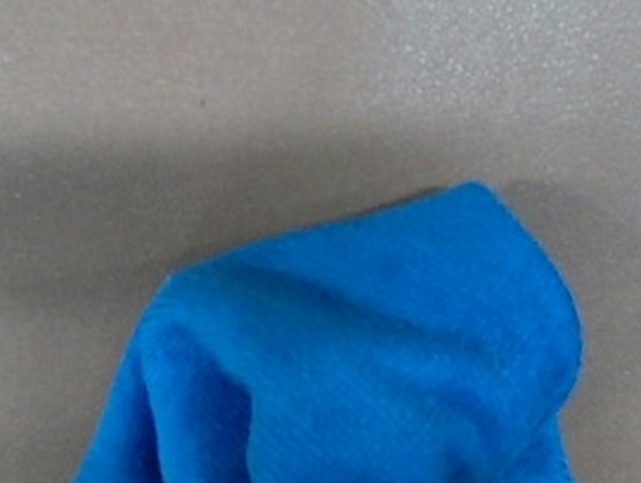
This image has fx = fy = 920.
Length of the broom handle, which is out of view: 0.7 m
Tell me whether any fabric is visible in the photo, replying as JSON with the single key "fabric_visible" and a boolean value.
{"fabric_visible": true}

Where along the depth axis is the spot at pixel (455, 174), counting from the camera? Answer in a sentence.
I'd estimate 0.142 meters.

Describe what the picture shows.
A crumpled blue cloth lies on a plain grey-brown surface, with its lower part cut off by the bottom edge of the picture.

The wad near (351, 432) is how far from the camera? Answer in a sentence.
The camera is 0.120 meters from the wad near (351, 432).

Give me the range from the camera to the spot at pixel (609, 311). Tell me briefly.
Approximately 0.144 meters.

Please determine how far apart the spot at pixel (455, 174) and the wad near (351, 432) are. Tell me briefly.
Roughly 0.045 meters in a straight line.

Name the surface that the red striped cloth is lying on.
The cloth is plain blue, not red striped; it's on a grey-brown surface.

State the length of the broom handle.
0.7 m

